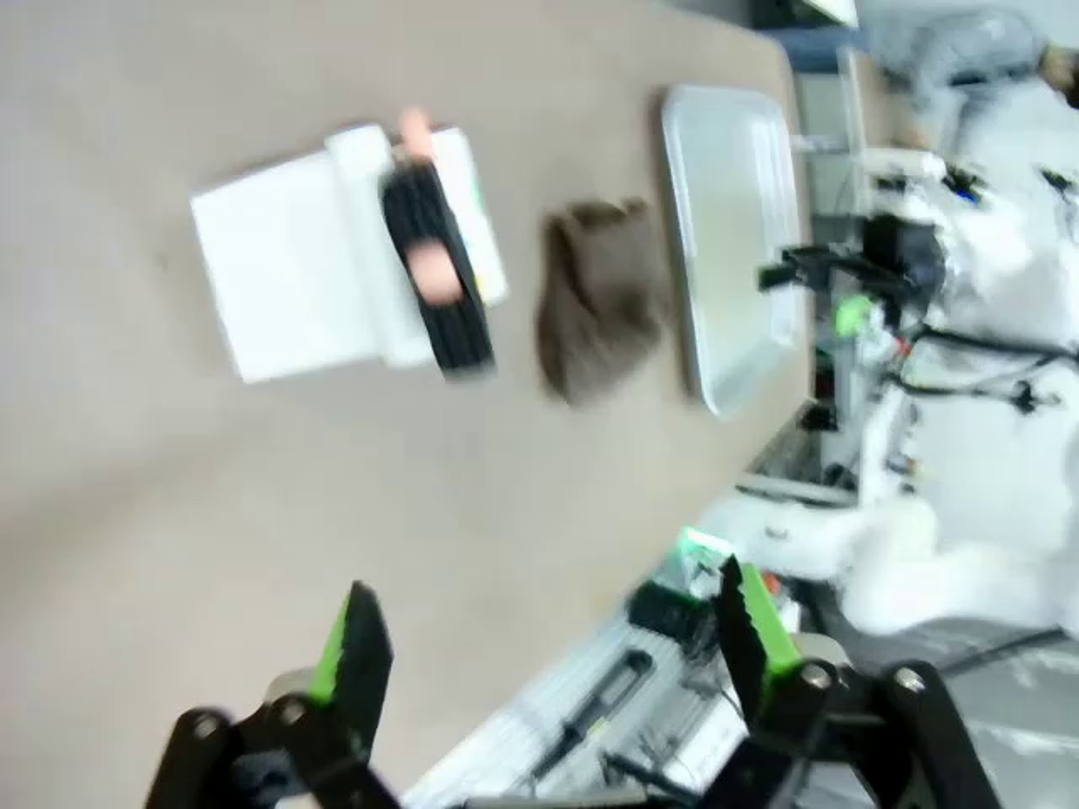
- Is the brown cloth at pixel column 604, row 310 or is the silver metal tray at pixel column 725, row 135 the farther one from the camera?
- the silver metal tray
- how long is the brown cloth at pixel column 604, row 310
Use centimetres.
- 15.9 cm
